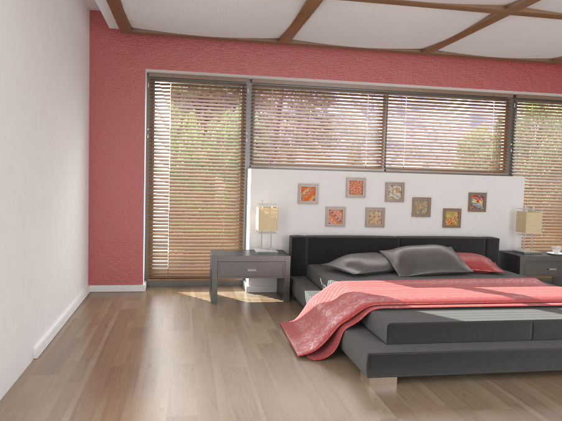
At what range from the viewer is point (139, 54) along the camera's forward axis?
5.11m

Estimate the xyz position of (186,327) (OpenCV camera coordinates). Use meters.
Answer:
(-0.70, 0.87, 4.07)

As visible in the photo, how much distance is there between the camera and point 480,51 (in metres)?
5.11

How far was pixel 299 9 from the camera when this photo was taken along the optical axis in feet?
13.3

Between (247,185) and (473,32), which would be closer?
(473,32)

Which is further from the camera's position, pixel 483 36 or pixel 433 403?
pixel 483 36

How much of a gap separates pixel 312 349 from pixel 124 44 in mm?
3341

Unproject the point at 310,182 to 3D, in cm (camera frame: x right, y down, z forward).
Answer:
(29, -27, 537)

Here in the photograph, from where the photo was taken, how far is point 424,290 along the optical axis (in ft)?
12.7

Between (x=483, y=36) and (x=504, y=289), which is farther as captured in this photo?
(x=483, y=36)

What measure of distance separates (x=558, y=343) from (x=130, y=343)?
269 centimetres

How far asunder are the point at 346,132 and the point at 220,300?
2.16 m

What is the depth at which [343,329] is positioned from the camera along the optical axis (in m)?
3.43

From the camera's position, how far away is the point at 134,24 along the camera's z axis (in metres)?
4.64

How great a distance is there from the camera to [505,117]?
5970mm

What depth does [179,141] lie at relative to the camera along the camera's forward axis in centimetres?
541

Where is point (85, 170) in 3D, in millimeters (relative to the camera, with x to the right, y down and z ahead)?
(-1753, -356, 4936)

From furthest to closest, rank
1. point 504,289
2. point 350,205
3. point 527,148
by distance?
point 527,148 > point 350,205 > point 504,289

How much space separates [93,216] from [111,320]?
1308 mm

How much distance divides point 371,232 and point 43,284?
10.4ft

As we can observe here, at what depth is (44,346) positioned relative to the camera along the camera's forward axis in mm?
3469

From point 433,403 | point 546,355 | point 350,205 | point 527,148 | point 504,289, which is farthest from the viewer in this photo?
point 527,148

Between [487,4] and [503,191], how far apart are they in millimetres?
2436
